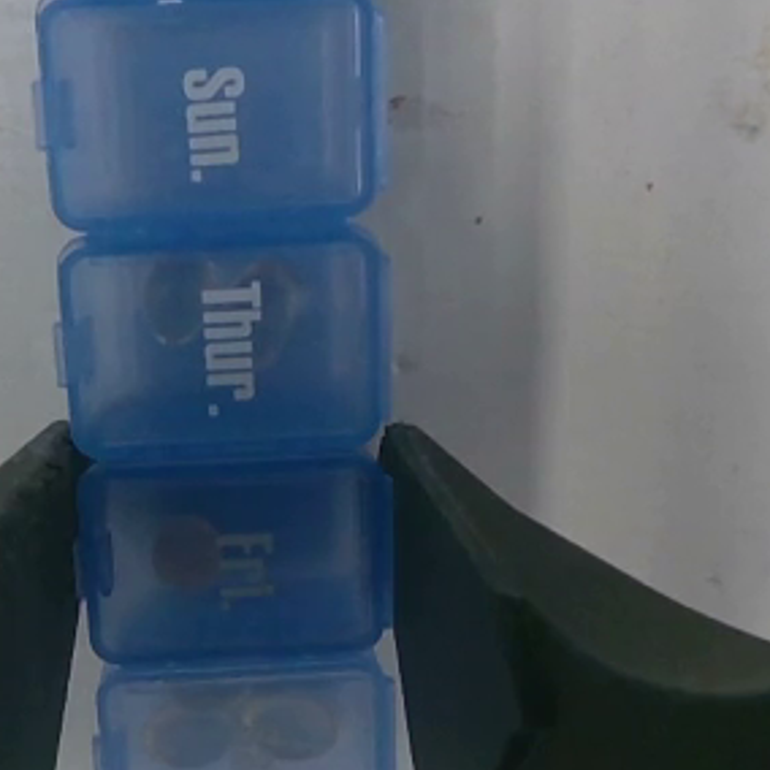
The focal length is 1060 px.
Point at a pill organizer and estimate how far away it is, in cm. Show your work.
Pixel: (215, 755)
Endpoints: (95, 762), (390, 744)
Span in the image = √((390 - 95)² + (762 - 744)²) = 296 px
Actual span ≈ 3.9 cm
Depth = focal length · actual span / span in the image = 1060 · 3.9 / 296 = 14.0 cm
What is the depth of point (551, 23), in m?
0.142
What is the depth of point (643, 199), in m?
0.148
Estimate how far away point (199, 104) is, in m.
0.119
